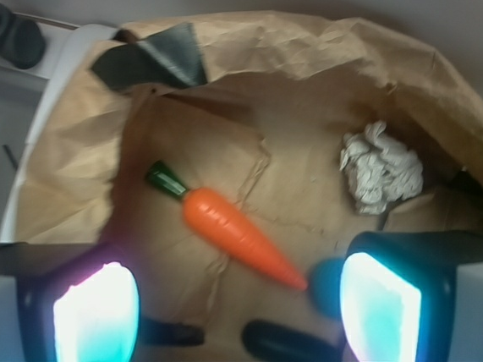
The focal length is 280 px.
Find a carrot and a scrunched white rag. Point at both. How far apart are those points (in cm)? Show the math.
Carrot: at (236, 230), depth ~ 17.8 cm
Scrunched white rag: at (381, 168), depth ~ 16.4 cm
Difference in the image plane ~ 9.5 cm
Depth difference = 17.8 - 16.4 = 1.4 cm
Straight-line distance = sqrt(difference in the image plane**2 + depth difference**2) = sqrt(9.5**2 + 1.4**2) = 9.6 cm
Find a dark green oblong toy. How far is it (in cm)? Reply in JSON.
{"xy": [287, 344], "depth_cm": 17.7}
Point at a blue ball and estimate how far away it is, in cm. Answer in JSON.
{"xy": [325, 287], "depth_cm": 18.2}
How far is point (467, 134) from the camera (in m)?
0.12
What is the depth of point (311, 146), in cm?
20.0
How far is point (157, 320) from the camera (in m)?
0.20
